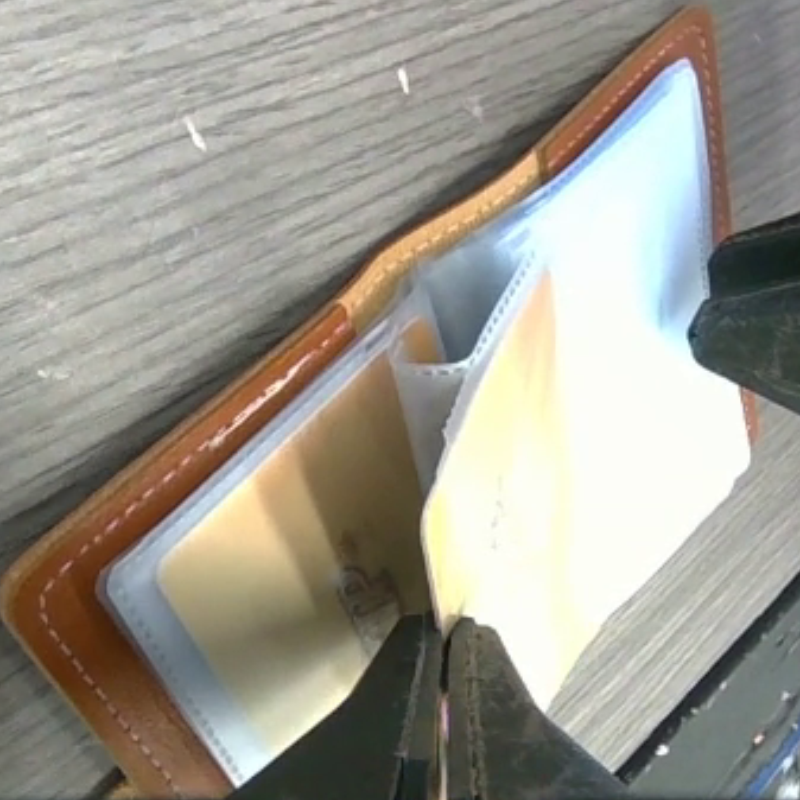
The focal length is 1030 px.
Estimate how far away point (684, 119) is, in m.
0.18
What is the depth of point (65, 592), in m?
0.12
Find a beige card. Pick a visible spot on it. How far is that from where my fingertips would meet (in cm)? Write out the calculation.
Where the fingertips would meet: pixel (433, 638), depth ≈ 14.9 cm
Beige card: pixel (290, 578), depth ≈ 14.1 cm
Forward = object depth - fingertip depth = 14.1 - 14.9 = -0.8 cm
Right of the fingertips ≈ -2.0 cm
Down from the fingertips ≈ -0.9 cm
Straight-line distance = √(forward² + right² + down²) = √((-0.8)² + (-2.0)² + (-0.9)²) = 2.3 cm
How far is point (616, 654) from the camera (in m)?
0.24
